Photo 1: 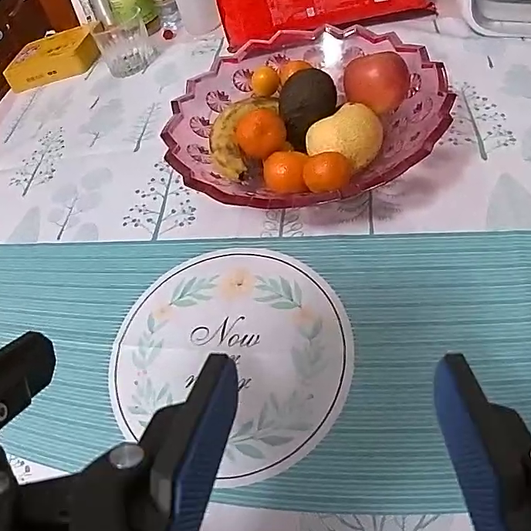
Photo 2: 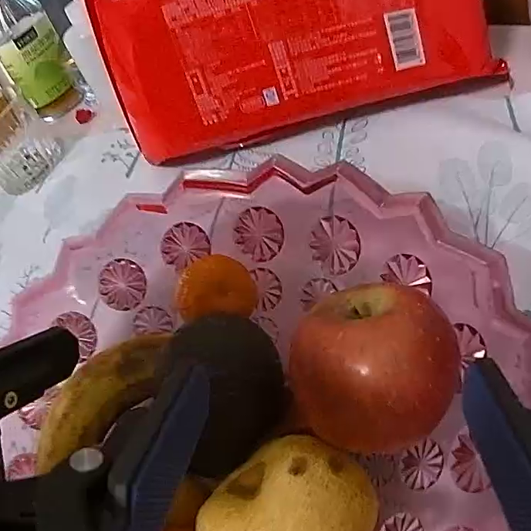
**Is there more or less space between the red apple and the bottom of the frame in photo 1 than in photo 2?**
More

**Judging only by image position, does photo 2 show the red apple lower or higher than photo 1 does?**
Lower

